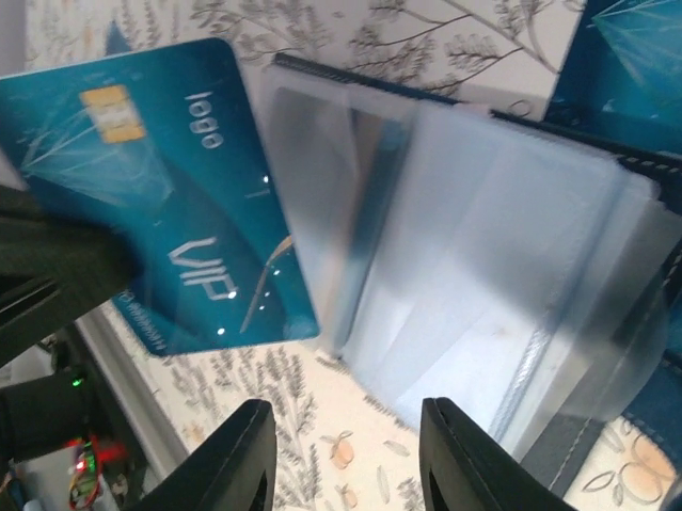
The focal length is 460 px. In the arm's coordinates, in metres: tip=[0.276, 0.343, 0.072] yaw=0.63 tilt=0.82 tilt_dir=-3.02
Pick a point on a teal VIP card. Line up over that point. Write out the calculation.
Teal VIP card: pixel (145, 204)
Where the gripper would land: (470, 369)
Gap right in the picture ≈ -0.040 m
Gap up in the picture ≈ 0.047 m
Picture right, in the arm's axes = (cos(yaw), sin(yaw)) = (cos(0.63), sin(0.63)) = (0.808, 0.589)
Picture up, in the arm's axes = (-sin(yaw), cos(yaw)) = (-0.589, 0.808)
Move = gap right · picture right + gap up · picture up = -0.040 · (0.808, 0.589) + 0.047 · (-0.589, 0.808) = (-0.060, 0.014) m
New position = tip + move = (0.276, 0.343) + (-0.060, 0.014) = (0.216, 0.357) m
Distance to move = √((-0.060)² + 0.014²) = 0.062 m
Lined up before the move (within 0.02 m)? 0.062 ≥ 0.02, so no
